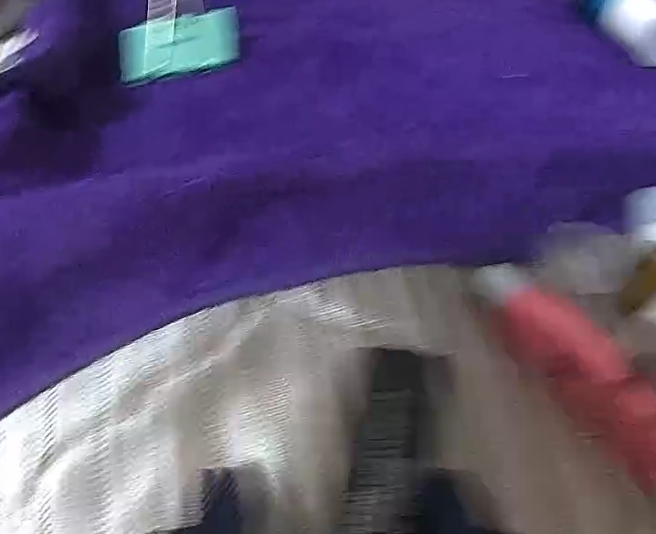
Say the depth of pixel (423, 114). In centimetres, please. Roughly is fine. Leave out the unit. 21
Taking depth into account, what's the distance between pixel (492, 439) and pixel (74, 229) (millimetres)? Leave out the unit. 117
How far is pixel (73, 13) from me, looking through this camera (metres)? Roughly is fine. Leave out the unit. 0.22
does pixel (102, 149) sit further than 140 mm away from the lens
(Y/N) Y
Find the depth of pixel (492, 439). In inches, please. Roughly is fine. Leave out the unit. 5
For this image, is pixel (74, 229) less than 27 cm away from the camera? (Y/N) Y
